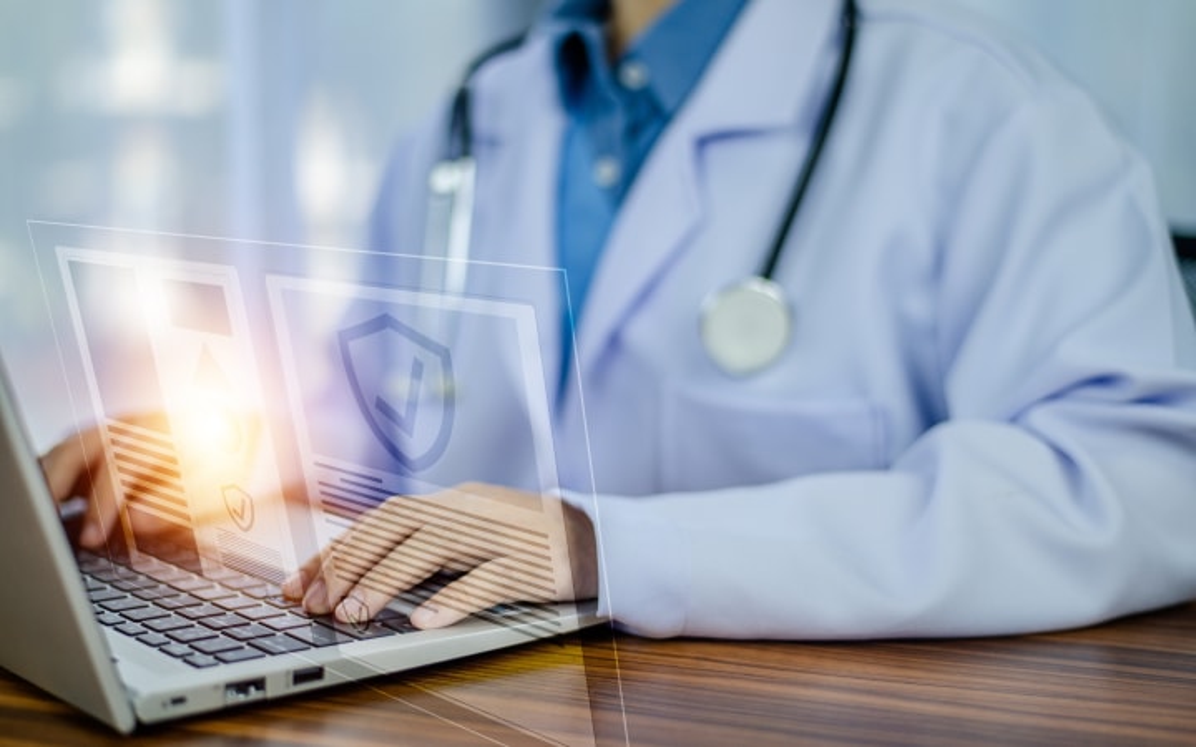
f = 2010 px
The distance separating the laptop keyboard at (x=215, y=611) and the stethoscope chest piece at (x=746, y=326) is roughly 419 mm.
The Euclidean distance from the spot at (x=514, y=160) to the spot at (x=0, y=608) measures 622 mm.
Between the laptop keyboard at (x=215, y=611) and the stethoscope chest piece at (x=746, y=326), the nearer to the camera turns out to be the laptop keyboard.
